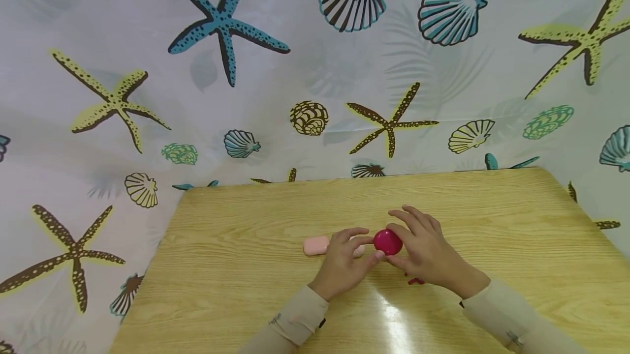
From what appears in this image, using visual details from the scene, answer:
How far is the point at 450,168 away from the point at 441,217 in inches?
6.29

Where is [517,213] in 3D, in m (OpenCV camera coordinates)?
(0.459, 0.092, 0.555)

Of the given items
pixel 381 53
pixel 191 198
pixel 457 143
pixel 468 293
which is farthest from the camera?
pixel 191 198

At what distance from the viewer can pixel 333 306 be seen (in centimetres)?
46.8

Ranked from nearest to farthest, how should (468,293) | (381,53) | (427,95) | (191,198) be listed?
(468,293) → (381,53) → (427,95) → (191,198)

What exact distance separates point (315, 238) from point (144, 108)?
472mm

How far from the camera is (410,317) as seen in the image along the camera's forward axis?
0.450 m

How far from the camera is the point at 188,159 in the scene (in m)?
0.645

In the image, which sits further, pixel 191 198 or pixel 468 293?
pixel 191 198

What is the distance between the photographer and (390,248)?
1.371 feet

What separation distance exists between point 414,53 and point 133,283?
751 mm

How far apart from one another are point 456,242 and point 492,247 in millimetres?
68

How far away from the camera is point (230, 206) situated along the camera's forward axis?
26.61 inches

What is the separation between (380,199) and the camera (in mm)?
630

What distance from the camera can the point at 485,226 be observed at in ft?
1.798

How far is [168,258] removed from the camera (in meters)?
0.591

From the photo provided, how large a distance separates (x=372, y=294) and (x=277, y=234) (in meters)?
0.254

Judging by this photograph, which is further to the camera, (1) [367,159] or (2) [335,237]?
(1) [367,159]

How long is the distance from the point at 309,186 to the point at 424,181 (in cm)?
30.6

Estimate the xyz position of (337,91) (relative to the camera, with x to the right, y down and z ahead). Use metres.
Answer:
(0.047, -0.183, 0.476)

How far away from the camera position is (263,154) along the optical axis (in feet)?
2.022

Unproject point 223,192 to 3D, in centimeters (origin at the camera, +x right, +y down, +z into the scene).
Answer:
(-26.2, 5.2, 71.9)

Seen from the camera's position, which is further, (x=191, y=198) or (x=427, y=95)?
(x=191, y=198)
